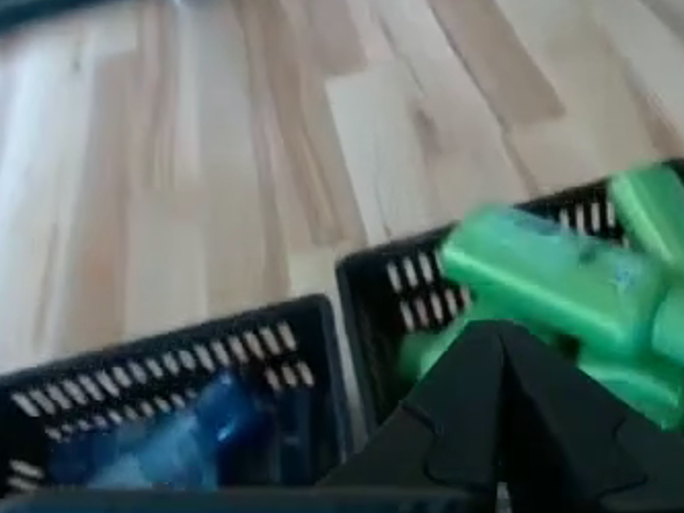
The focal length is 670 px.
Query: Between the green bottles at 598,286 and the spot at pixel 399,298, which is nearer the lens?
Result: green bottles at 598,286
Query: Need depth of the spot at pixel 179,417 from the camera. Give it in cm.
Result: 25.9
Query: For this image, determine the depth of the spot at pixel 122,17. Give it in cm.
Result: 59.1
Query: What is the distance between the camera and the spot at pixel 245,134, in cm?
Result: 44.8
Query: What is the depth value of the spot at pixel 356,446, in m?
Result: 0.245
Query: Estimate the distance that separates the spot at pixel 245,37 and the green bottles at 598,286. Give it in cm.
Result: 39.2
